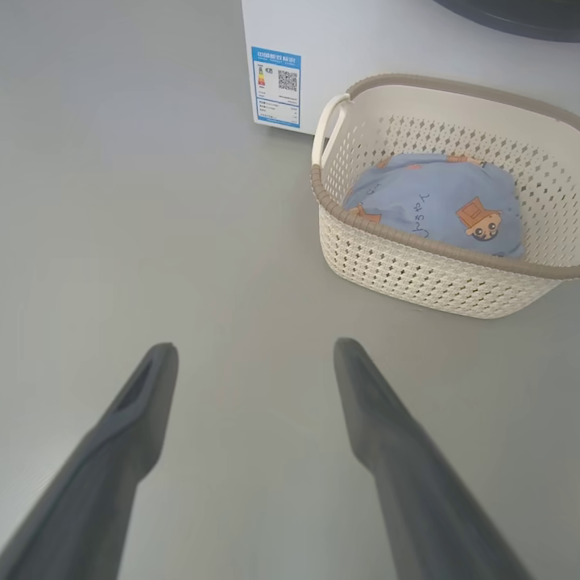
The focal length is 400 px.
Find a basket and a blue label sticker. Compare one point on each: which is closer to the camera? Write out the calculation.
Basket: pixel (420, 275), depth ≈ 38.7 cm
Blue label sticker: pixel (275, 87), depth ≈ 51.7 cm
Compare the depths: 38.7 < 51.7
Closer to the camera: basket
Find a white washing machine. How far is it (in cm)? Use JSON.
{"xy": [397, 40], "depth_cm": 41.4}
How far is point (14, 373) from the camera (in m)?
0.44
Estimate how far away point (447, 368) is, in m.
0.42
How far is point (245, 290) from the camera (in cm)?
48.3
